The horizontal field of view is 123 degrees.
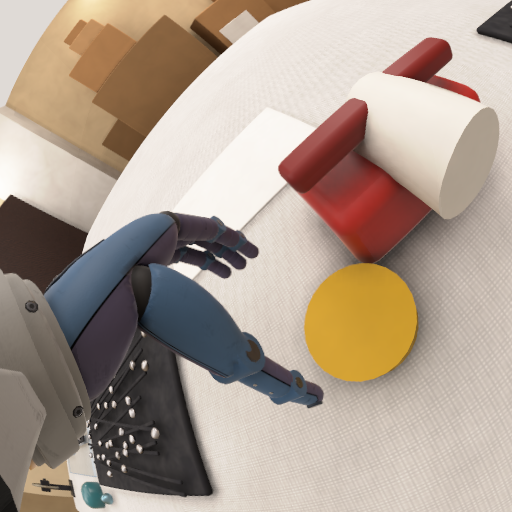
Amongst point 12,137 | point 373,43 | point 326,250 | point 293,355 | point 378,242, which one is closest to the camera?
point 378,242

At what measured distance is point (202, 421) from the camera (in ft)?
1.007

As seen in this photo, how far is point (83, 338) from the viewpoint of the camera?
52 millimetres

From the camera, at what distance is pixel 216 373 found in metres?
0.096

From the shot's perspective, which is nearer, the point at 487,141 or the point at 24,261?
the point at 487,141

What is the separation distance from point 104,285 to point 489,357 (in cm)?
27.4

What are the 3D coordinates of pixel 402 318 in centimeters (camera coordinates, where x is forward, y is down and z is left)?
(16.9, 5.2, -12.2)

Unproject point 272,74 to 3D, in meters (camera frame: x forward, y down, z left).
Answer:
(0.647, -0.615, -0.056)

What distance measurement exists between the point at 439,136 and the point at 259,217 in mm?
318

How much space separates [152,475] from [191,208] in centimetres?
60.2

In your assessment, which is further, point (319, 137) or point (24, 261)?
point (24, 261)

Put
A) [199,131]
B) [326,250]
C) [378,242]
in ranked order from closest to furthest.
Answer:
[378,242], [326,250], [199,131]

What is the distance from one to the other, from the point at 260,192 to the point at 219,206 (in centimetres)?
11.3

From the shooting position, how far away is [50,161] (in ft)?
7.927

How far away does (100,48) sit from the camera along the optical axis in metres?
1.568

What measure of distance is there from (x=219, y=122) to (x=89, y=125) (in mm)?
3404

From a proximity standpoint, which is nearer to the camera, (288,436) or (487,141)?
(487,141)

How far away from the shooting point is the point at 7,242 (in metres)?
1.969

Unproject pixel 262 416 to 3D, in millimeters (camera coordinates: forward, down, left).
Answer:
(252, 200, -8)

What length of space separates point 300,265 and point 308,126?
0.276 metres

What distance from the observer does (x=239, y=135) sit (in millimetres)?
572

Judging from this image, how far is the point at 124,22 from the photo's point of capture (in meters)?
1.778

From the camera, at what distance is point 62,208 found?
2.965 metres
